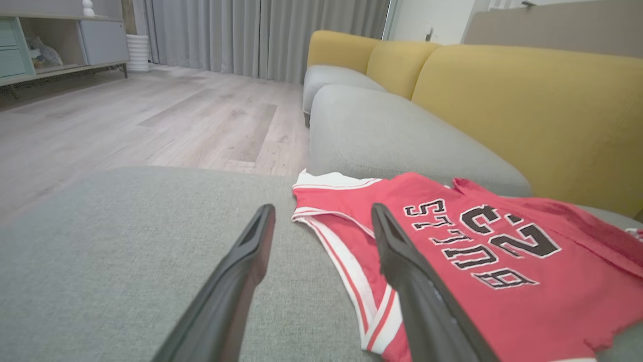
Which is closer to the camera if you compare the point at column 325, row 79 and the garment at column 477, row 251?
The garment at column 477, row 251
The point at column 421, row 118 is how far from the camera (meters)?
0.923 meters
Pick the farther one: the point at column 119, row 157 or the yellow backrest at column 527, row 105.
The point at column 119, row 157
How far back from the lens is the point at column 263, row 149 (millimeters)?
1345 millimeters
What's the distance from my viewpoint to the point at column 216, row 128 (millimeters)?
1480 millimeters
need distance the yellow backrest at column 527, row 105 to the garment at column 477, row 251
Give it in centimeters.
72.5 centimeters
